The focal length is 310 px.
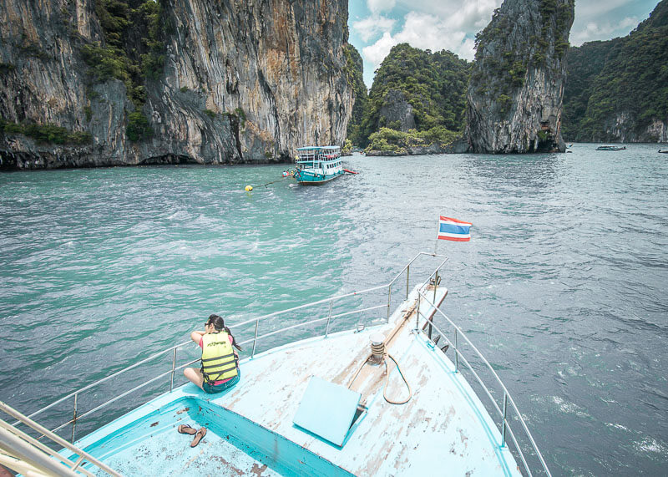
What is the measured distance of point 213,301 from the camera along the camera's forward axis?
30.5ft

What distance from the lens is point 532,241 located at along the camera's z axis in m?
14.1

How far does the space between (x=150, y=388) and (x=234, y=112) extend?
44950 millimetres

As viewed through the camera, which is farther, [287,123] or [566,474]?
[287,123]

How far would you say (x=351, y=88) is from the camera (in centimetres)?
6222

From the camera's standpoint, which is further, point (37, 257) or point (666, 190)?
point (666, 190)

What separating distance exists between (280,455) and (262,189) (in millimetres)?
25724

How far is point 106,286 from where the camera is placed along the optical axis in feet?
33.0

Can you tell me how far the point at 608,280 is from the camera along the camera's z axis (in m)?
10.4

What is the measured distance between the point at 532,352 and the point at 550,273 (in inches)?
190

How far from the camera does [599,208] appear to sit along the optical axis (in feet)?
62.8

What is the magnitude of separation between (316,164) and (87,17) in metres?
35.7

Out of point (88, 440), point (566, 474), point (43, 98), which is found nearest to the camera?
point (88, 440)

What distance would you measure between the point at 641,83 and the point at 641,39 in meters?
13.7

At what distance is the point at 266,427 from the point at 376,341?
2061 millimetres

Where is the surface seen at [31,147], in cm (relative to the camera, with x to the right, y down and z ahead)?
(-3573, -1074, 3709)

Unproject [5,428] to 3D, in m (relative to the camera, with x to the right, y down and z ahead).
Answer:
(-1.32, 0.76, 1.27)

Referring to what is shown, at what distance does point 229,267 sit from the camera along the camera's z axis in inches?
454

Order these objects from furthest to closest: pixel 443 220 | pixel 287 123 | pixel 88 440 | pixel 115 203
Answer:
pixel 287 123 > pixel 115 203 > pixel 443 220 > pixel 88 440

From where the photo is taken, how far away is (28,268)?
37.0 ft

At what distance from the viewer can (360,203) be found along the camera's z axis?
22.7 m

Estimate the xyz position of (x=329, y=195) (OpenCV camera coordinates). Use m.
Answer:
(-0.37, -3.46, 25.52)

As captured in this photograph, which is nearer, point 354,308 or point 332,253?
point 354,308
